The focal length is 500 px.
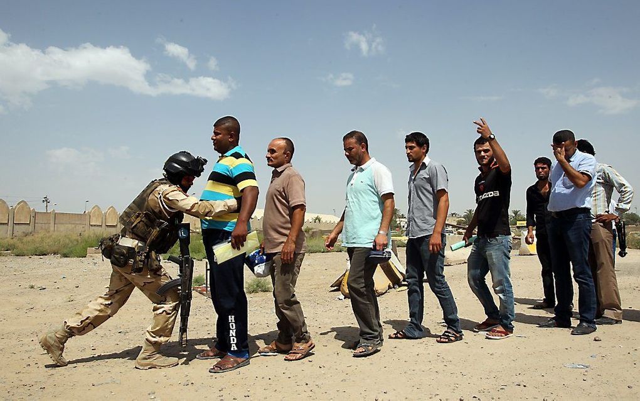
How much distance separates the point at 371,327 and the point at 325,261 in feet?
35.7

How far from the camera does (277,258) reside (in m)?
4.77

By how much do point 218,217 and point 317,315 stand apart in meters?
2.99

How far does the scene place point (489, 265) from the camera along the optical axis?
5445 mm

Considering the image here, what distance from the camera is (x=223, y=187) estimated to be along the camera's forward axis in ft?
15.2

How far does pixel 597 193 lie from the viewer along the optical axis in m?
6.30

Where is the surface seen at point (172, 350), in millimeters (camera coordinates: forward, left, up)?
(5273, 1548, -1567)

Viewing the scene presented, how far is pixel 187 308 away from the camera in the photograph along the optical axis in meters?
4.62

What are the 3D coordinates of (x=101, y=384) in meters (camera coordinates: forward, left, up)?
(4.14, 1.80, -1.51)

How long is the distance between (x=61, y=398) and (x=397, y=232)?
37.0m

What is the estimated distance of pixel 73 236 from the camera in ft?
90.0

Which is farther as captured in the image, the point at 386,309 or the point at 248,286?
the point at 248,286

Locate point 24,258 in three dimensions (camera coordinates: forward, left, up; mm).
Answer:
(17109, 10033, -1972)

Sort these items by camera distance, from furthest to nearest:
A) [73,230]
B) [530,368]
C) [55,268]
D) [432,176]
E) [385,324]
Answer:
1. [73,230]
2. [55,268]
3. [385,324]
4. [432,176]
5. [530,368]

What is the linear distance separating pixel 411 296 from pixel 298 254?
1.47 m

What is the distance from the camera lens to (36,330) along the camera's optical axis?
6.42 metres

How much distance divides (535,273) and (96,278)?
972 centimetres

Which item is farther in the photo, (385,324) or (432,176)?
(385,324)

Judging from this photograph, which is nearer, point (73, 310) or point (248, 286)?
point (73, 310)

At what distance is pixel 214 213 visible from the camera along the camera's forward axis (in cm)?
446

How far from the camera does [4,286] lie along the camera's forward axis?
33.3ft

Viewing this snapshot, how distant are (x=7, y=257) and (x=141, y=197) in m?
16.2

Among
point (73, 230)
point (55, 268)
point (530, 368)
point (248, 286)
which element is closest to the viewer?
point (530, 368)
